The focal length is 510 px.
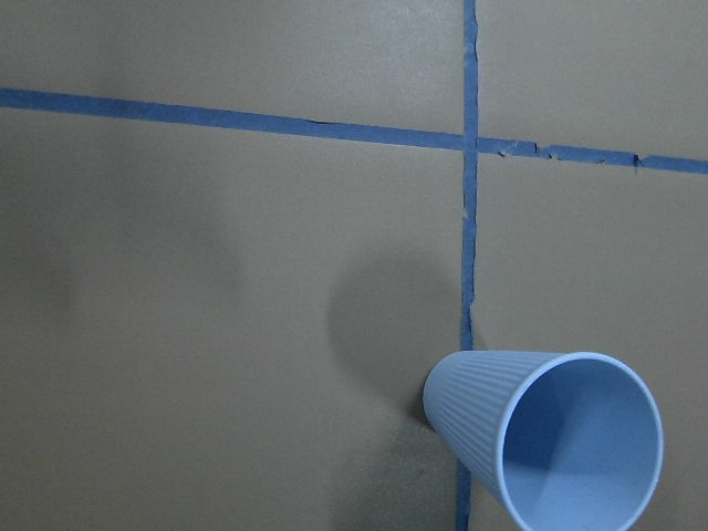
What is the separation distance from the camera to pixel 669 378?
14.07 inches

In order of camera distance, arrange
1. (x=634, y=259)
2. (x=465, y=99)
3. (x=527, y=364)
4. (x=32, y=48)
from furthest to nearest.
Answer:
(x=634, y=259) > (x=465, y=99) > (x=32, y=48) > (x=527, y=364)

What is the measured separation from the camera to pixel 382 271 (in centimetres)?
30.7

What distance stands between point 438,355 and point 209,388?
0.135 m

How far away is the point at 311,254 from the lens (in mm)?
297

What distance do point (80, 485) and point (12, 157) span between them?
171mm

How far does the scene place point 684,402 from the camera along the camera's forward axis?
0.360m

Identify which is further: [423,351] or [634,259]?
[634,259]

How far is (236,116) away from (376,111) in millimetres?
83

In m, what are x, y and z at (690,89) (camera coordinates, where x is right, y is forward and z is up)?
(0.242, 0.369, 0.129)

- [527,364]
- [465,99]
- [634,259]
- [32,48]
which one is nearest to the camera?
[527,364]

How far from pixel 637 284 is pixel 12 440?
0.385 m

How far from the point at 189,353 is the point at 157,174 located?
98 millimetres

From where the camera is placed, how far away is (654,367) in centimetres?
35.4

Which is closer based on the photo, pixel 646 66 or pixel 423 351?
pixel 423 351

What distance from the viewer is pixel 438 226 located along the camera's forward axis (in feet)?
1.040

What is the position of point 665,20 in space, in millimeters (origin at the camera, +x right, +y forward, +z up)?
(222, 365, 177)

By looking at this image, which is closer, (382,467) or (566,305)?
(382,467)

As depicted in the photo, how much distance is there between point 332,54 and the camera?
0.303m

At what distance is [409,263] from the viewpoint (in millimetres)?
312

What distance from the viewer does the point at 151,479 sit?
272mm

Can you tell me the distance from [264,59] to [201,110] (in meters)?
0.047

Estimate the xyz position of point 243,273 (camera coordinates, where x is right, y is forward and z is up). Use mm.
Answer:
(-62, 287, -3)
